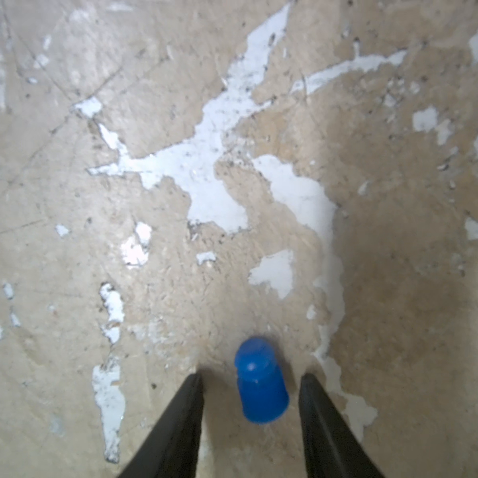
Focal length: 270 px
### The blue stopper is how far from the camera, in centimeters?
8.7cm

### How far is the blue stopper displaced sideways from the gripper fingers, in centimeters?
right by 0.4cm

